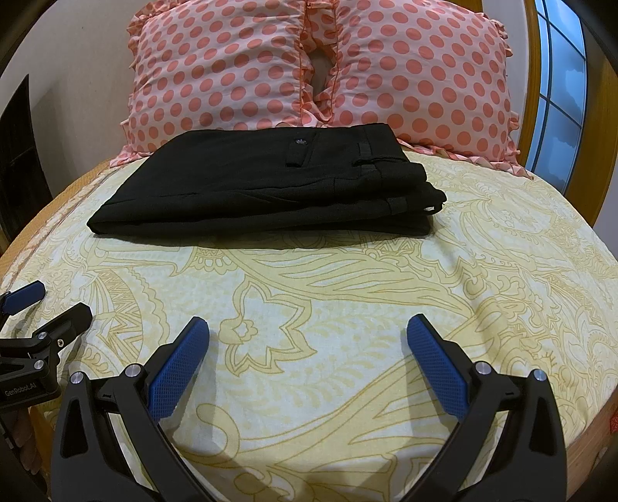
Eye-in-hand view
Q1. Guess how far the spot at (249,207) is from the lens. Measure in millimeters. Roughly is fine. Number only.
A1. 159

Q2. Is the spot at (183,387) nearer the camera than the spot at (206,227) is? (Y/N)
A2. Y

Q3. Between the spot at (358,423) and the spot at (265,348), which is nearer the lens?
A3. spot at (358,423)

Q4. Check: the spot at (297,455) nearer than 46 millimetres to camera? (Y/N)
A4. N

